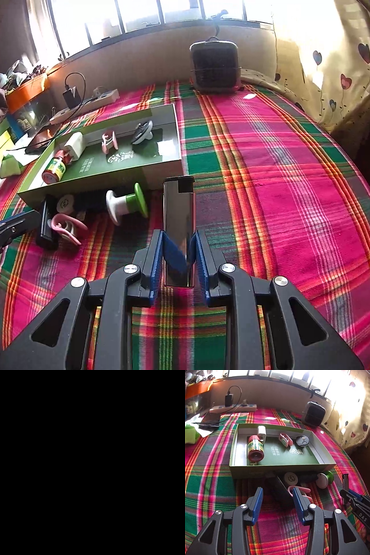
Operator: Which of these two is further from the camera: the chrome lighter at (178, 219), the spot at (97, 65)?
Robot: The spot at (97, 65)
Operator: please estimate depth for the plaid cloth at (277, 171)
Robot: 18.3 cm
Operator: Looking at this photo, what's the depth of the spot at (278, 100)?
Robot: 33.8 cm
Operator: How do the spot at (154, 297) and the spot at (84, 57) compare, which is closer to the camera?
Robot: The spot at (154, 297)
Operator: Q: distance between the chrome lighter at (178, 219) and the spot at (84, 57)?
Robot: 71.9 cm
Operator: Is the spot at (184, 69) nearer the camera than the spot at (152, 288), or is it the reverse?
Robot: The spot at (152, 288)
